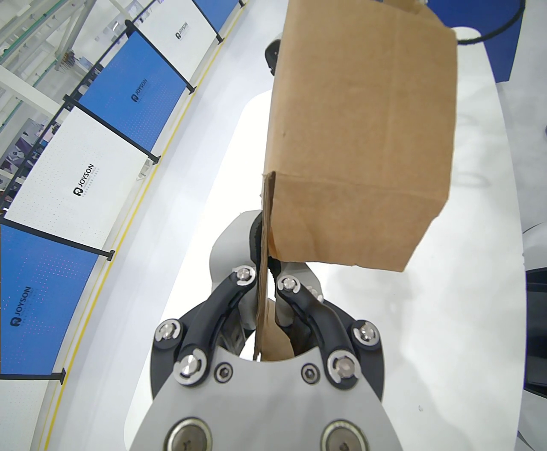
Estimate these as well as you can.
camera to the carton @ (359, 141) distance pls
roughly 8.3 cm
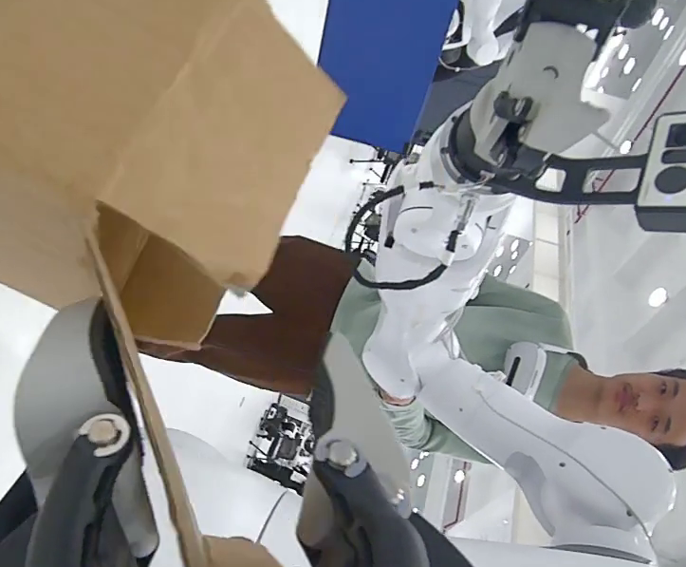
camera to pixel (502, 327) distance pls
roughly 115.9 cm
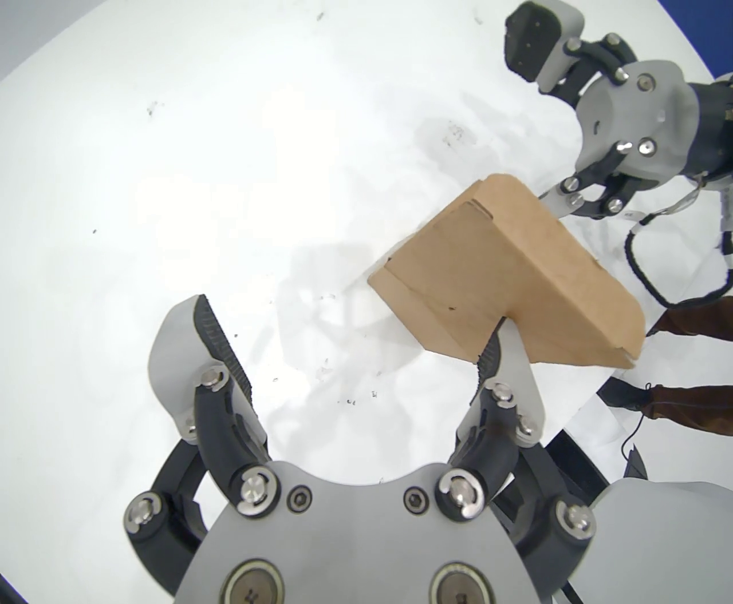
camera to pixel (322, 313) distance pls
roughly 23.0 cm
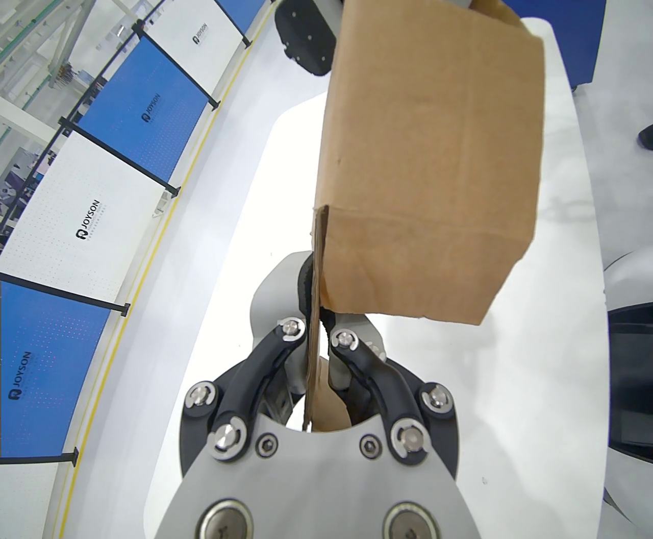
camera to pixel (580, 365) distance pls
roughly 19.5 cm
